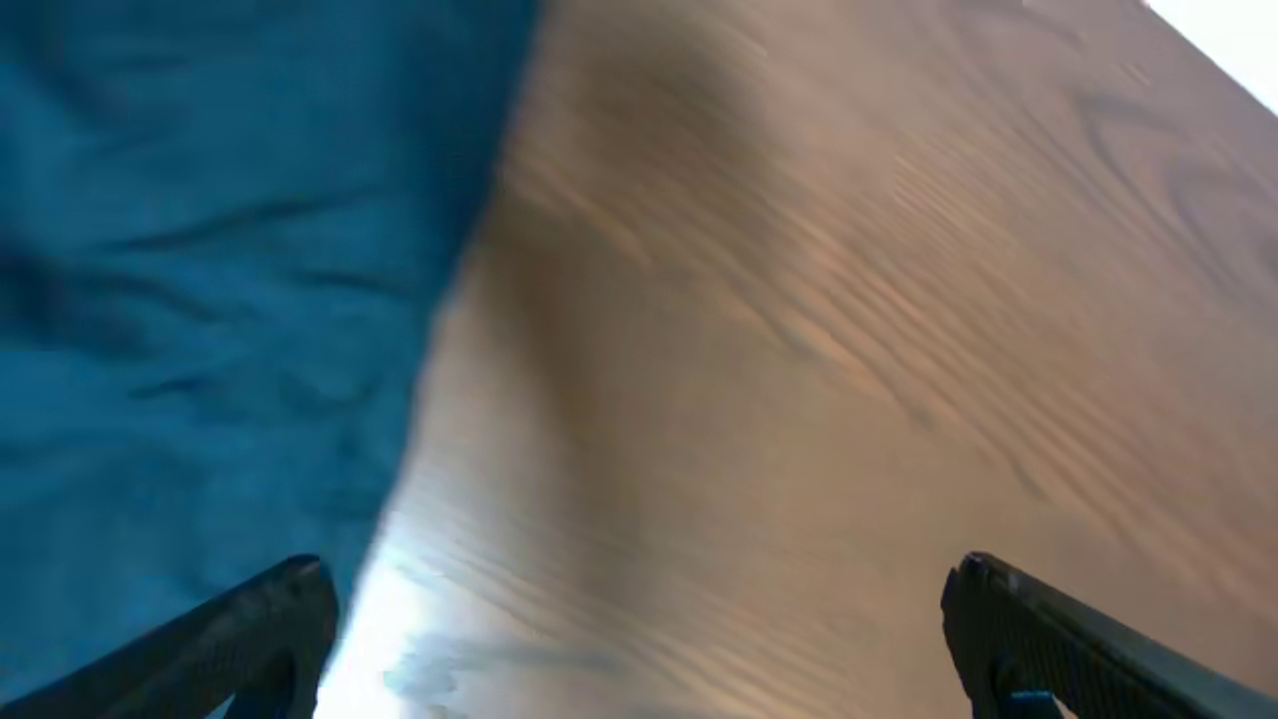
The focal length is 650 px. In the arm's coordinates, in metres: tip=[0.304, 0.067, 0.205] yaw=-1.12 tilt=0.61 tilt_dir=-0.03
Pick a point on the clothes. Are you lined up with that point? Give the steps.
Clothes: pixel (200, 238)
Where the gripper would land, going straight down: (497, 467)
Gap right in the image ≈ -0.121 m
Gap up in the image ≈ 0.093 m
Image right, in the arm's axes = (cos(yaw), sin(yaw)) = (cos(-1.12), sin(-1.12)) = (0.436, -0.900)
Image up, in the arm's axes = (-sin(yaw), cos(yaw)) = (0.900, 0.436)
Move = gap right × image right + gap up × image up = -0.121 × (0.436, -0.900) + 0.093 × (0.900, 0.436) = (0.031, 0.149) m
Target = tip + move = (0.304, 0.067) + (0.031, 0.149) = (0.335, 0.216) m
Distance to move = √(0.031² + 0.149²) = 0.152 m
Lined up (within 0.02 m)? 0.152 ≥ 0.02, so no
